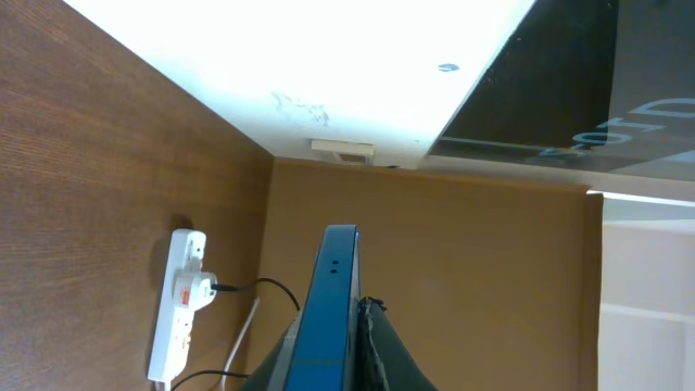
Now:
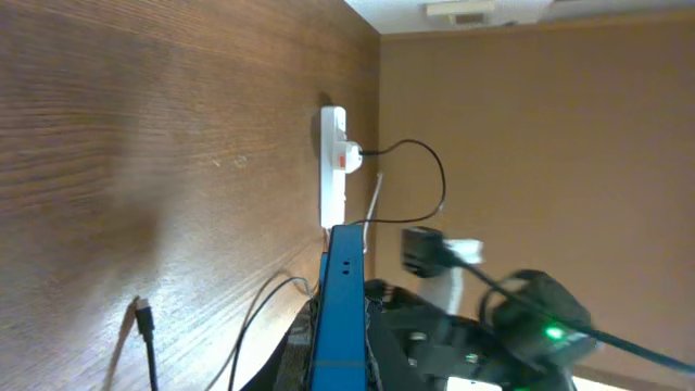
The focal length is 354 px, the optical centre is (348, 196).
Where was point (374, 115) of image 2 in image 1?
[255, 237]
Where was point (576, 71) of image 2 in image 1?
[449, 216]
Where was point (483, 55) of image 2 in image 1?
[369, 191]
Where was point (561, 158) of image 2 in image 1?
[439, 298]
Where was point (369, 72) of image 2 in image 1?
[254, 192]
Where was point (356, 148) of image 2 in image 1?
[208, 281]
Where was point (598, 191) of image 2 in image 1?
[474, 336]
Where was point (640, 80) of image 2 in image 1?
[500, 232]
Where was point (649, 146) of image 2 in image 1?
[513, 293]
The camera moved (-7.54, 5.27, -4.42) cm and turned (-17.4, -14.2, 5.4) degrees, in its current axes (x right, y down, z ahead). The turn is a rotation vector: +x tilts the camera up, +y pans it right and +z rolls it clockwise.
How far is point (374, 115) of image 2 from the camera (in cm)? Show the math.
In image 1: (255, 237)
Lens distortion: small
Without the rotation = (255, 237) rotated by (17.4, 14.2, -5.4) degrees = (344, 133)
Shift in x = 344 - 374 = -30 px
Pixels from centre = 344 - 348 = -4 px
Depth = (focal length × move right - pixels from centre × move ahead) / shift = (354 × (-7.54) - (-4) × (-4.42)) / (-30) = (-2669.16 - 17.68) / (-30) = -2686.84 / (-30) = 89.6 cm
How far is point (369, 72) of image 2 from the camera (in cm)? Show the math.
In image 1: (254, 192)
Lens distortion: small
Without the rotation = (254, 192) rotated by (17.4, 14.2, -5.4) degrees = (337, 87)
Shift in x = 337 - 369 = -32 px
Pixels from centre = 337 - 348 = -11 px
Depth = (focal length × move right - pixels from centre × move ahead) / shift = (354 × (-7.54) - (-11) × (-4.42)) / (-32) = (-2669.16 - 48.62) / (-32) = -2717.78 / (-32) = 84.9 cm
